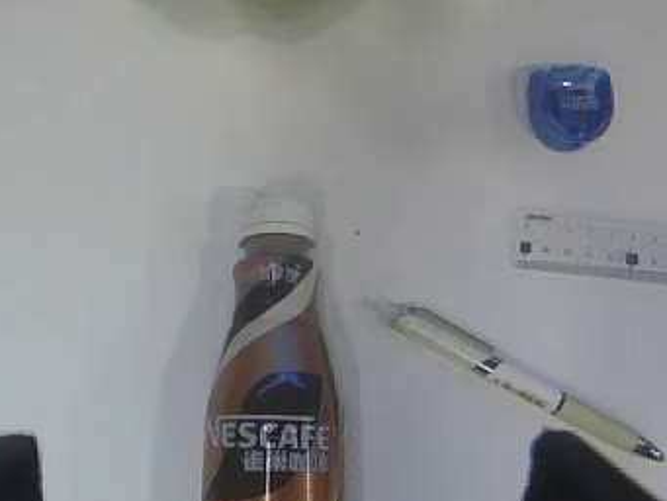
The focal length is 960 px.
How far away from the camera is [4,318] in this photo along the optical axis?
1.375ft

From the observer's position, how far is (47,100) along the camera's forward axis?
0.44 meters

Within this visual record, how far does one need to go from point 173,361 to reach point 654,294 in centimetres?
22.9

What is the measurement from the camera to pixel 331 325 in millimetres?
442

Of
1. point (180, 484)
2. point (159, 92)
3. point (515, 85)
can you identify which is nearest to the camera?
point (180, 484)

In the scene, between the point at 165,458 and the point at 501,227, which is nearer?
the point at 165,458

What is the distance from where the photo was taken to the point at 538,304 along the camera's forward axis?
18.11 inches

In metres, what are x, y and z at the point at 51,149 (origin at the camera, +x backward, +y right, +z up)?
(-0.435, -0.129, 0.046)

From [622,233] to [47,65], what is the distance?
0.28 m

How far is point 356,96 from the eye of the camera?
18.27 inches

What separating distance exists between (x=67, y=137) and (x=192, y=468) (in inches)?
6.33

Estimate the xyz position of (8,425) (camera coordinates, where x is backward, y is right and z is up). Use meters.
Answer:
(-0.412, -0.141, -0.076)

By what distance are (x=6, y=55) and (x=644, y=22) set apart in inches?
12.30

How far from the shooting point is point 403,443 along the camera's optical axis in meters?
0.44

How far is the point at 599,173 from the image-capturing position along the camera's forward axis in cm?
47.7

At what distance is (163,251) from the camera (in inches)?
17.15

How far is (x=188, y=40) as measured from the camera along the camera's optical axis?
0.46 meters

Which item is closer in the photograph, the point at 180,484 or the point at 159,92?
the point at 180,484

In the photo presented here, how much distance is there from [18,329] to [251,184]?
0.407ft

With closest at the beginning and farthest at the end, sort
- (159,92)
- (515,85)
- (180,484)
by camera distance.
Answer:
(180,484) → (159,92) → (515,85)

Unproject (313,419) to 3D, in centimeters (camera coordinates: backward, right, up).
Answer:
(-37.9, -0.8, -6.7)

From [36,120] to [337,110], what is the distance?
0.14 meters

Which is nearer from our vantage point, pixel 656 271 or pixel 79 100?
pixel 79 100
